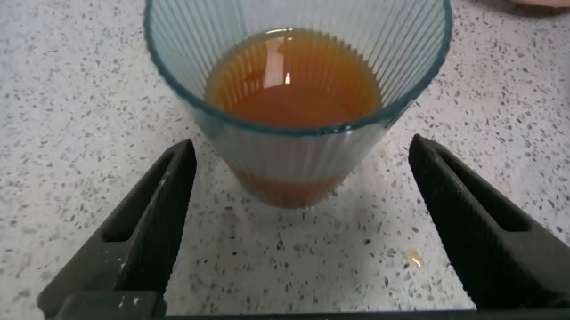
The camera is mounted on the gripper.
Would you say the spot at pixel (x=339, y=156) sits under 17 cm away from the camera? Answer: Yes.
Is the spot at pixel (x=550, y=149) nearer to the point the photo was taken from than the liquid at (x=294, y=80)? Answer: No.
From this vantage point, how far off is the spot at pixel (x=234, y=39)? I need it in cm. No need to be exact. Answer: 12 cm.
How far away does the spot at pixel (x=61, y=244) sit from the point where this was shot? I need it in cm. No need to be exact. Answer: 16 cm.
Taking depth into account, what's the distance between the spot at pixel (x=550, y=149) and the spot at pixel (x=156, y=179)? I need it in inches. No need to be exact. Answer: 9 in.
